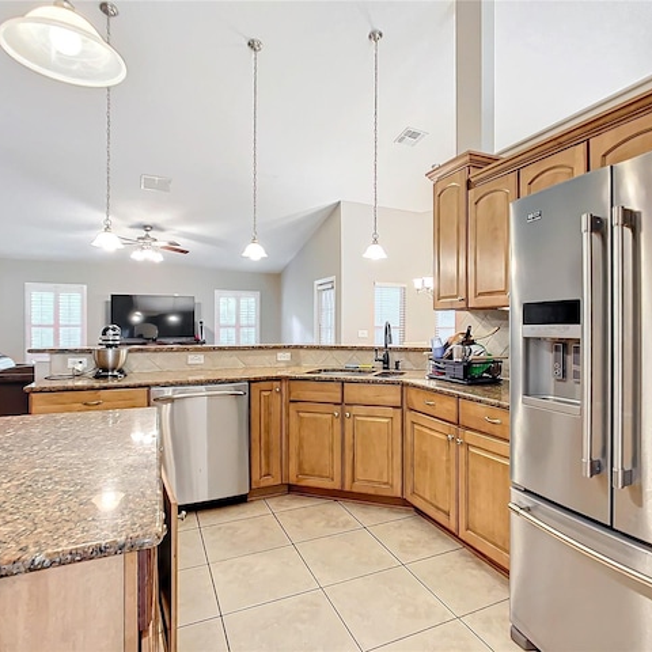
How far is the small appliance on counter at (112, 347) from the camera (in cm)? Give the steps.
Edges: (110, 324), (110, 378)
Actual size ≈ 38.0 cm
Size in pixels = 378 − 324 = 54 px
Focal length ≈ 430 px
Distance = focal length × actual size ÷ size in pixels = 430 × 38.0 ÷ 54 = 302.6 cm
